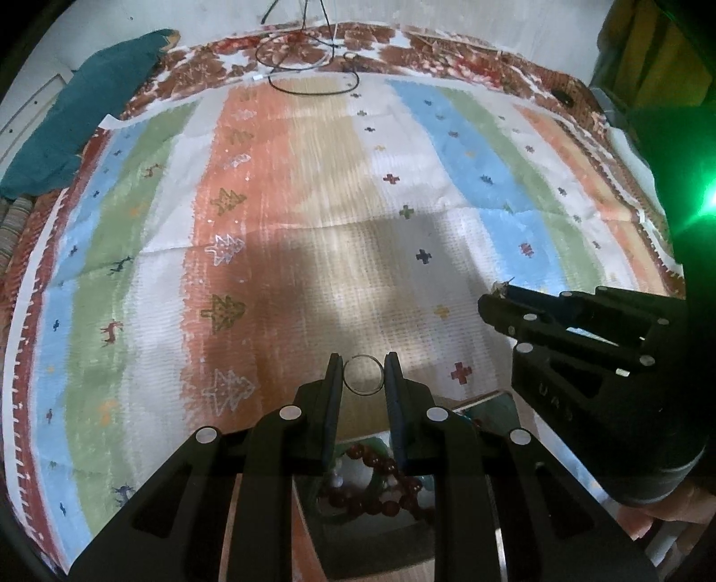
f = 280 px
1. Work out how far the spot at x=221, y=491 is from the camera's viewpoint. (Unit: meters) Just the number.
0.051
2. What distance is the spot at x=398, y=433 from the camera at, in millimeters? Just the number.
75
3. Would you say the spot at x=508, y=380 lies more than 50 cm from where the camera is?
No.
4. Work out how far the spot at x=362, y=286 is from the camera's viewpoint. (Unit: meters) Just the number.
0.243
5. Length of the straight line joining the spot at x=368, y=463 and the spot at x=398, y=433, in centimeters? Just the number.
13.0
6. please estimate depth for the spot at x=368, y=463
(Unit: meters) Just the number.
0.176
